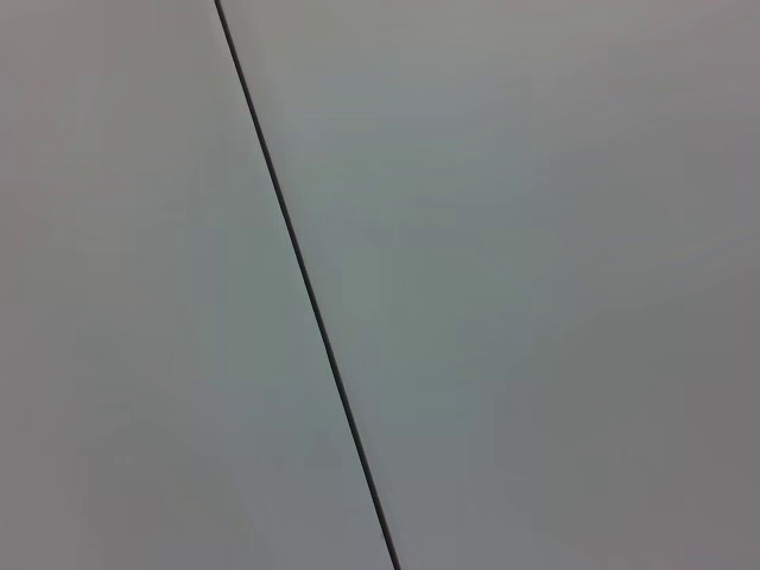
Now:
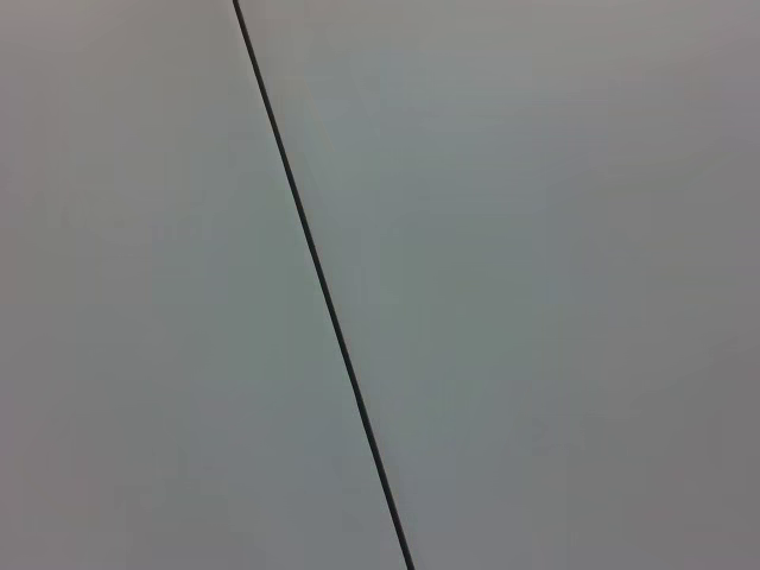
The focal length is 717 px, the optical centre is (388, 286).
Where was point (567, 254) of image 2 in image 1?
[525, 220]
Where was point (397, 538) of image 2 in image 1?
[365, 482]
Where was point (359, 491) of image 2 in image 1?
[330, 439]
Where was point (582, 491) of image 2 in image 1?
[536, 436]
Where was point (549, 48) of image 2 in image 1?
[510, 25]
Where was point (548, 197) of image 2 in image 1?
[508, 166]
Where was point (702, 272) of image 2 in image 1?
[647, 237]
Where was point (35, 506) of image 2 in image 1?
[16, 455]
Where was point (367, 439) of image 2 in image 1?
[337, 392]
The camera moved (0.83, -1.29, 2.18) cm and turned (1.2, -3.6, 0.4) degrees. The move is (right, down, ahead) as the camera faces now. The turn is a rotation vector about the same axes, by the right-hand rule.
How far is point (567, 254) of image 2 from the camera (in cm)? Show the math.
In image 1: (525, 220)
Lens distortion: small
Corrected for the turn = (525, 220) rotated by (-1.2, 3.6, -0.4) degrees = (572, 233)
Disparity in y = 233 - 254 = -21 px
Pixels from centre = 233 - 286 = -53 px
Depth = (focal length * move down - pixels from centre * move ahead) / disparity = (717 * (-1.29) - (-53) * 2.18) / (-21) = (-924.93 - (-115.54)) / (-21) = -809.39 / (-21) = 38.5 cm
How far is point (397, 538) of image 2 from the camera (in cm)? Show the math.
In image 1: (365, 482)
Lens distortion: small
Corrected for the turn = (365, 482) rotated by (-1.2, 3.6, -0.4) degrees = (411, 498)
Disparity in y = 498 - 538 = -40 px
Pixels from centre = 498 - 286 = 212 px
Depth = (focal length * move down - pixels from centre * move ahead) / disparity = (717 * (-1.29) - 212 * 2.18) / (-40) = (-924.93 - 462.16) / (-40) = -1387.09 / (-40) = 34.7 cm
